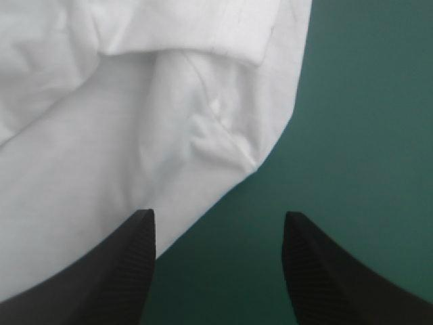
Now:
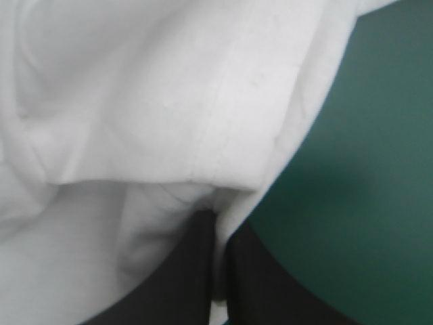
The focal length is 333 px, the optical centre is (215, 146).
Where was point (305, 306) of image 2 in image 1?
on the gripper
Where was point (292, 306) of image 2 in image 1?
on the gripper
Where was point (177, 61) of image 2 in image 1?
out of view
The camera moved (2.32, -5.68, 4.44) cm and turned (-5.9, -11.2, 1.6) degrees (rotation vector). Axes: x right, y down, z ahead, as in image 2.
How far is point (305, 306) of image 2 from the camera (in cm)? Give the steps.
Match in image 1: it moves with the camera, so can't triangulate
Estimated depth ≈ 6.5 cm
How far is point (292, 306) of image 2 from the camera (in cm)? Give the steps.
Match in image 1: it moves with the camera, so can't triangulate
Estimated depth ≈ 6.5 cm
